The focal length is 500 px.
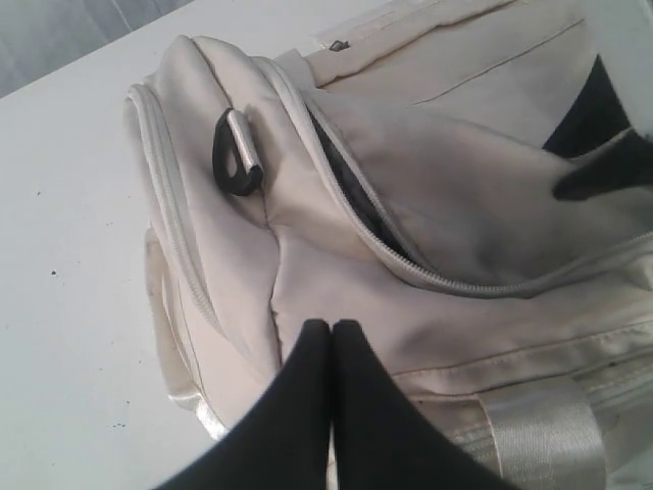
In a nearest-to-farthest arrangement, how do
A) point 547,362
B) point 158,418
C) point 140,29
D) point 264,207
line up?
point 547,362 → point 264,207 → point 158,418 → point 140,29

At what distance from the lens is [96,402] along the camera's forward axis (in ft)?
1.256

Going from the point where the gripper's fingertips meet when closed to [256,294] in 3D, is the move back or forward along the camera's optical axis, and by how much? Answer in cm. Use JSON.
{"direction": "forward", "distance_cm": 7.5}

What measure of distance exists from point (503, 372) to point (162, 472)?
273 millimetres

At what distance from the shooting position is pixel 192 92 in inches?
10.72

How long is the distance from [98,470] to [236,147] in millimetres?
268

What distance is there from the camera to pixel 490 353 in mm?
181

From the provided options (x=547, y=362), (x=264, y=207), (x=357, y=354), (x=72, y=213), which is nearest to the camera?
(x=357, y=354)

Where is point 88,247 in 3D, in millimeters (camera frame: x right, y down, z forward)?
(-218, 23, 463)

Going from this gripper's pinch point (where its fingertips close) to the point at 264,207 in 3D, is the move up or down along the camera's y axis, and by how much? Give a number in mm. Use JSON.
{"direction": "up", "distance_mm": 39}

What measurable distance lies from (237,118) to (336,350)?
170mm

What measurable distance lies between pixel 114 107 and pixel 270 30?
0.665ft

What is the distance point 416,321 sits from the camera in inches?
7.11

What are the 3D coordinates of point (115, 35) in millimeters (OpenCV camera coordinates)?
(-272, -243, 657)

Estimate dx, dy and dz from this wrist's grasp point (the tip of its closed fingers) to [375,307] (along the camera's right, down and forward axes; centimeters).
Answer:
(1.7, 0.0, 6.5)

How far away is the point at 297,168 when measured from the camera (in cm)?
22.8

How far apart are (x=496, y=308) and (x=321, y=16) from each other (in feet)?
1.669

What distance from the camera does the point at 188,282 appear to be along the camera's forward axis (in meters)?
0.208

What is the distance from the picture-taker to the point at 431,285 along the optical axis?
19.1 cm

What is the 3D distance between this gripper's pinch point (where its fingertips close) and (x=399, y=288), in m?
0.077

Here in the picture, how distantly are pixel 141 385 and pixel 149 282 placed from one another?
0.255 ft

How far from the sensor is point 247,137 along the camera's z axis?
9.41 inches

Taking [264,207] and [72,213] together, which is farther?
[72,213]

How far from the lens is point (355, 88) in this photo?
0.409 metres

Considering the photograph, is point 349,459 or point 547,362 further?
point 547,362

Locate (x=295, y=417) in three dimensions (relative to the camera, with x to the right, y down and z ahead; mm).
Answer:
(-5, 29, 76)
